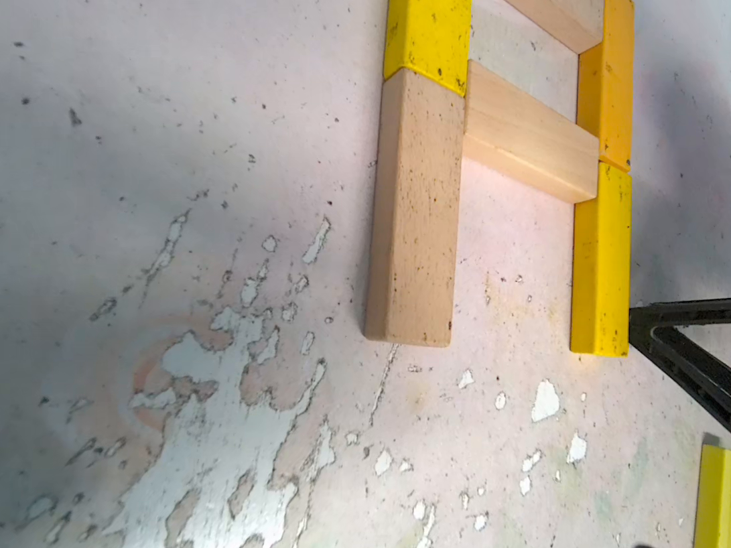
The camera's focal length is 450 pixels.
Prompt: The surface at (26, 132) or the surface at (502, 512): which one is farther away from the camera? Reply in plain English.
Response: When the surface at (26, 132) and the surface at (502, 512) are compared by camera distance, the farther is the surface at (502, 512).

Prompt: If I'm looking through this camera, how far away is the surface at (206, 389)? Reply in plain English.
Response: By my estimate, the surface at (206, 389) is 13.0 cm from the camera.

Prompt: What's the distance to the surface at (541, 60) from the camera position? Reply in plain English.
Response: The range from the camera to the surface at (541, 60) is 22.1 cm.

